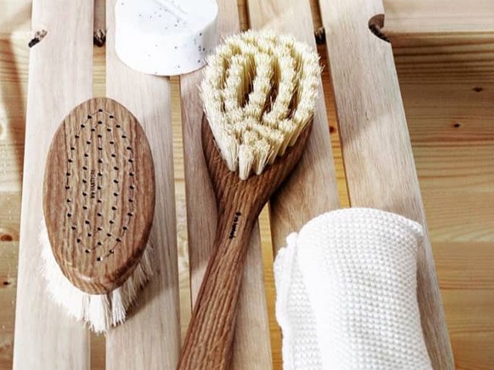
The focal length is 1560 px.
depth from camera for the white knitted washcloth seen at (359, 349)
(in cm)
89.9cm.
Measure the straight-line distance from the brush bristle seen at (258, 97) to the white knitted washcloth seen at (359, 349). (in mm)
204mm.
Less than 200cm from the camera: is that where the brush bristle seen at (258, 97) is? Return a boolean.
True
